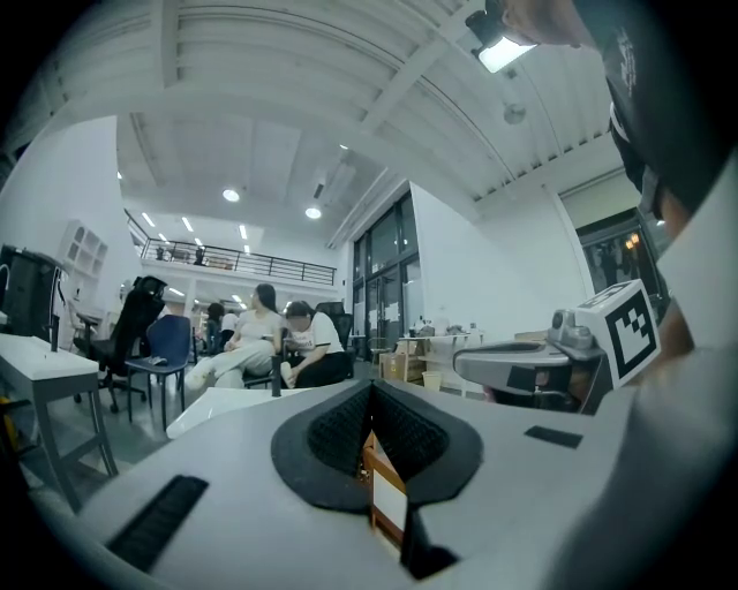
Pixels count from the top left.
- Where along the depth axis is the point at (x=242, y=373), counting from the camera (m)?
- Approx. 0.844 meters.
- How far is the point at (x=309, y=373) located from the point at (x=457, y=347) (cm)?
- Approx. 181.6 centimeters.
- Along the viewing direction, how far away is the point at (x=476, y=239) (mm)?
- Approx. 2349 millimeters.
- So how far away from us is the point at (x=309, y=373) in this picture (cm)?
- Approx. 114.6 centimeters.
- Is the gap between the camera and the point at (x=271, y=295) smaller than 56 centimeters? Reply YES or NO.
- NO.
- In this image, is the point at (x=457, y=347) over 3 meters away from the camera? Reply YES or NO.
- NO.
